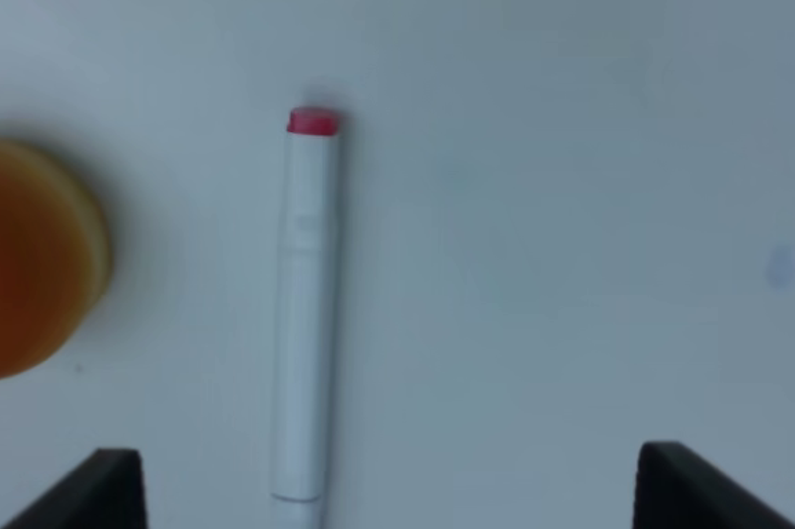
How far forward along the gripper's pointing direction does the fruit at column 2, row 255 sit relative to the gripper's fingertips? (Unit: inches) ~3.6 in
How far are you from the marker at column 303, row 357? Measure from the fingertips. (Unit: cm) ~12.3 cm
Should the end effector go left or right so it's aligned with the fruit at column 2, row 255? Left
